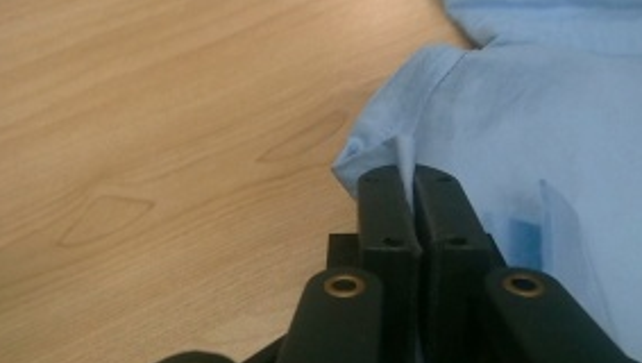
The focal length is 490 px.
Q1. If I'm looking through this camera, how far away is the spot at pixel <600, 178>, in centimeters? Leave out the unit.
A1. 15.4

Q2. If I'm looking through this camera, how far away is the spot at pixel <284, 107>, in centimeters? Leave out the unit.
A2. 18.7

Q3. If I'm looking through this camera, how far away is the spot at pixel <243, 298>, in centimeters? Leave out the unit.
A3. 14.9

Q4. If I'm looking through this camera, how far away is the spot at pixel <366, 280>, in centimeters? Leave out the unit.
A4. 7.3

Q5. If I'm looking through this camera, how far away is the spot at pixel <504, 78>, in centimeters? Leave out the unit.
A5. 17.3

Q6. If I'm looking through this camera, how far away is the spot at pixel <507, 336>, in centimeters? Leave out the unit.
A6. 6.2

